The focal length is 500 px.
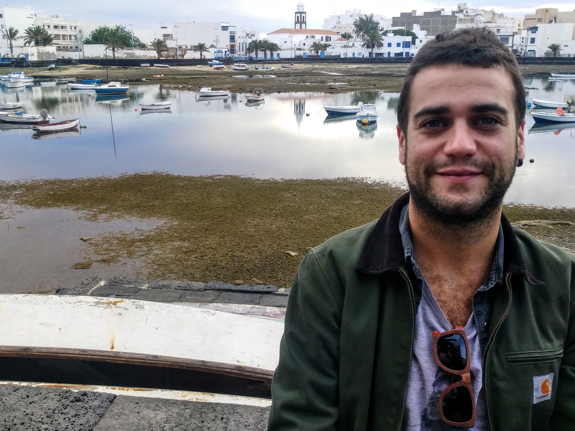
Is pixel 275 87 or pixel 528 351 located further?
pixel 275 87

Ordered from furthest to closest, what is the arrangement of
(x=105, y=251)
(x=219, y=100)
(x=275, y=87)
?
(x=275, y=87) > (x=219, y=100) > (x=105, y=251)

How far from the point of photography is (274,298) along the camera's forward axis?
772 cm

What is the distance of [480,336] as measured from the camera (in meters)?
1.73

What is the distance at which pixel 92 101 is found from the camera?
4991cm

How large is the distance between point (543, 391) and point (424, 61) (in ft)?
4.00

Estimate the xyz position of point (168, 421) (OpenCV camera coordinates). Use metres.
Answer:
(-0.78, 1.35, 3.23)

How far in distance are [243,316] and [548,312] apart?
140 inches

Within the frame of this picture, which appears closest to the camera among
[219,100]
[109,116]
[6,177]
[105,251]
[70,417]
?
[70,417]

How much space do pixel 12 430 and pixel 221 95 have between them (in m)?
48.6

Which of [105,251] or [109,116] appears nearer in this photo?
[105,251]

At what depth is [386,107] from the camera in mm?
43598

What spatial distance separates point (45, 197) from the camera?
15957 mm

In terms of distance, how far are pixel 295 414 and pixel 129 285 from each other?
7.19 metres

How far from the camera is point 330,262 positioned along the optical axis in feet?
5.76

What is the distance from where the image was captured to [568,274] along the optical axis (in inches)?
70.0

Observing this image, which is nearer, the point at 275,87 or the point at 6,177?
the point at 6,177

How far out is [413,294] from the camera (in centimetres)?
170

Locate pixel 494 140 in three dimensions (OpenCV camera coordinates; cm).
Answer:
(71, -26, 174)

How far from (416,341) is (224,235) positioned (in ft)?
33.8

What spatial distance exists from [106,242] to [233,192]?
5.51 m

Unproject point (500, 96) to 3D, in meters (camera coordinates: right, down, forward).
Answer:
(0.74, -0.41, 1.76)

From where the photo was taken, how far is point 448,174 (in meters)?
1.74
